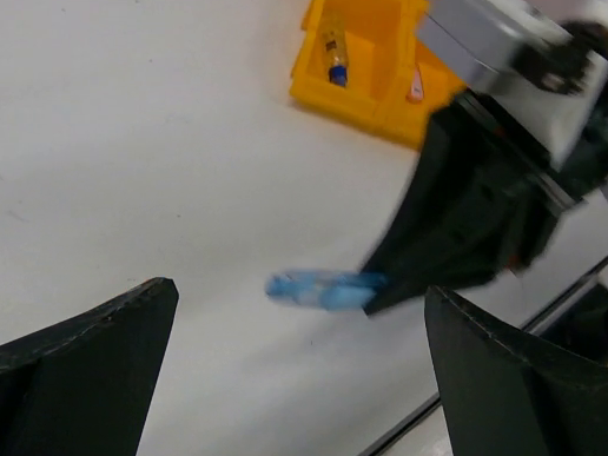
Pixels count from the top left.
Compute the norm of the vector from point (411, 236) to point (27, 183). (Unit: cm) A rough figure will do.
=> Roughly 35 centimeters in a straight line.
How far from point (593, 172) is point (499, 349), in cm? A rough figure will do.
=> 17 centimeters
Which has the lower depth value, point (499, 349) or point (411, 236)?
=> That would be point (499, 349).
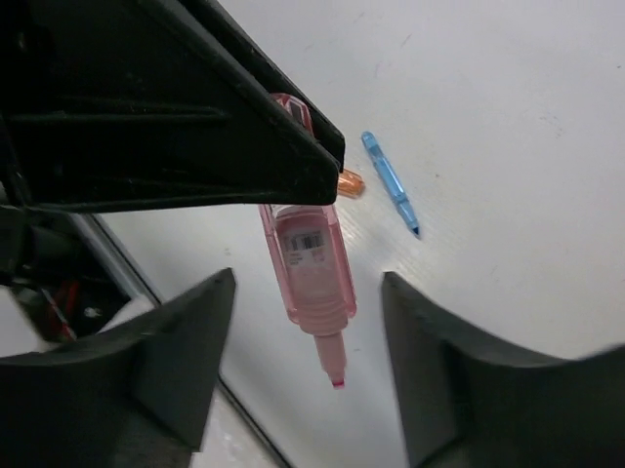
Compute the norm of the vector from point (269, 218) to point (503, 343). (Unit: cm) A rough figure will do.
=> Roughly 8 centimeters in a straight line.
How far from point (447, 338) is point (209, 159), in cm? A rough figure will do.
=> 8 centimeters
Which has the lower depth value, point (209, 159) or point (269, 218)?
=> That would be point (209, 159).
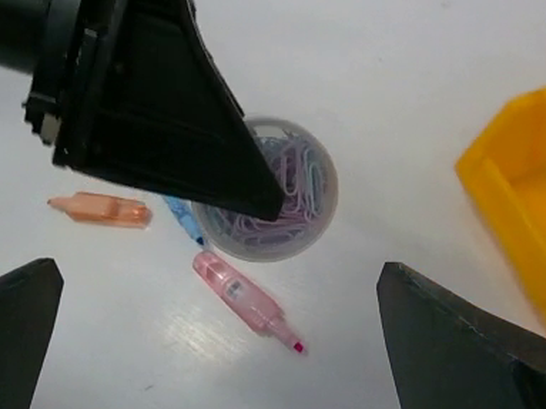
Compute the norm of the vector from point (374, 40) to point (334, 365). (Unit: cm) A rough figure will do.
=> Roughly 32 centimeters in a straight line.
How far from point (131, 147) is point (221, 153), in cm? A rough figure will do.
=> 3 centimeters
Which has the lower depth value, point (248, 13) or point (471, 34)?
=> That would be point (471, 34).
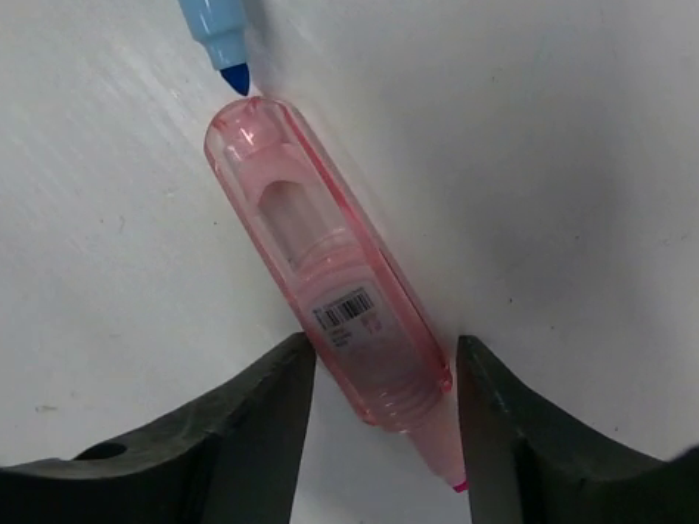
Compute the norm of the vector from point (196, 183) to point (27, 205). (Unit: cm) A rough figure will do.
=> Roughly 4 centimeters in a straight line.
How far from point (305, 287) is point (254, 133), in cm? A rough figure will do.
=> 3 centimeters
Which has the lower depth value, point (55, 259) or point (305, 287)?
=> That would be point (305, 287).
